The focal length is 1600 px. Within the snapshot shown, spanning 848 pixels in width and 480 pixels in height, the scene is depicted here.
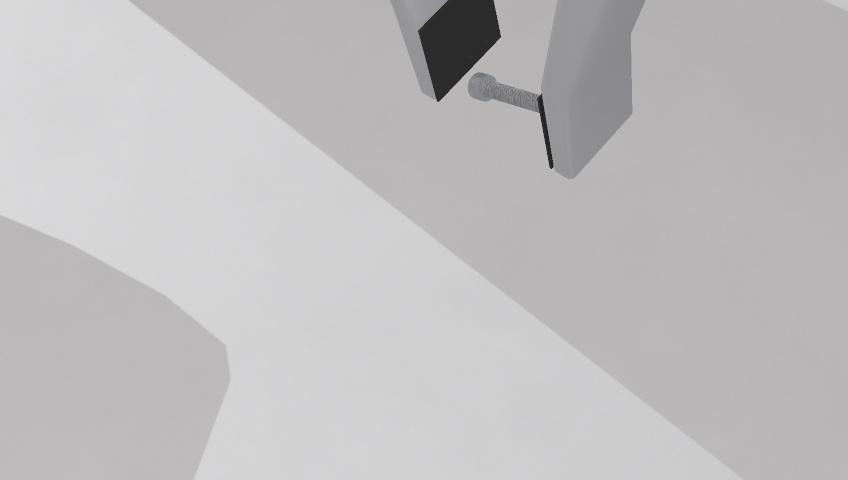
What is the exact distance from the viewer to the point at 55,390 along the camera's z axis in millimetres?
424

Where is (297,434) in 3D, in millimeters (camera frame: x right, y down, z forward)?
(-33, 50, 413)

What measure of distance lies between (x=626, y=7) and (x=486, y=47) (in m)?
0.070

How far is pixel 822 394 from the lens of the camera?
0.413m

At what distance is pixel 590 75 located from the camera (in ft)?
1.045

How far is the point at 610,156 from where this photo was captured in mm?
461

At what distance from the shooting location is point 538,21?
0.493m

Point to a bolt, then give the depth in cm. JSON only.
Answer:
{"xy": [500, 92], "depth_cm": 36.0}

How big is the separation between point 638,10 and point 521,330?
13.5 centimetres

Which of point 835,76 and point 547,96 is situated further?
point 835,76

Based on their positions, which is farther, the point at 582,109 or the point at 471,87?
the point at 471,87

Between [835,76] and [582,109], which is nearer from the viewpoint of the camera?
[582,109]

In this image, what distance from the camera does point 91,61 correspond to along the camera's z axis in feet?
1.611

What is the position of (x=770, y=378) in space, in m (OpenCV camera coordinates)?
(0.090, 0.036, 0.417)

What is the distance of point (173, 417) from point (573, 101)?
0.509 ft

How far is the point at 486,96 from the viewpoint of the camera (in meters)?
0.365

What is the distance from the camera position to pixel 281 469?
408 mm

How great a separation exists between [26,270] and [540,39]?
16.8cm
